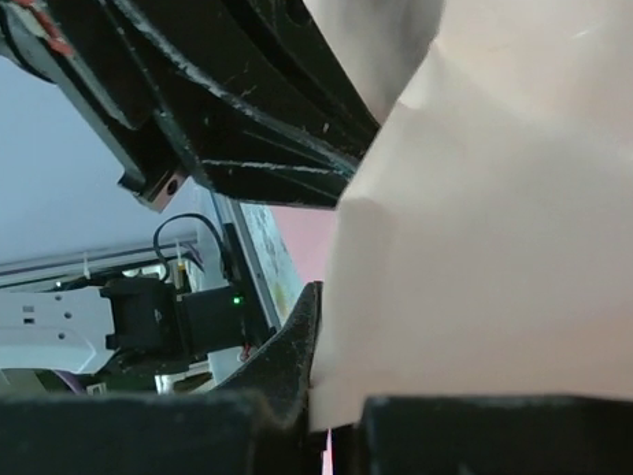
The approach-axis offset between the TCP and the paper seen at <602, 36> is three centimetres.
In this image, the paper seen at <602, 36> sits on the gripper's right.
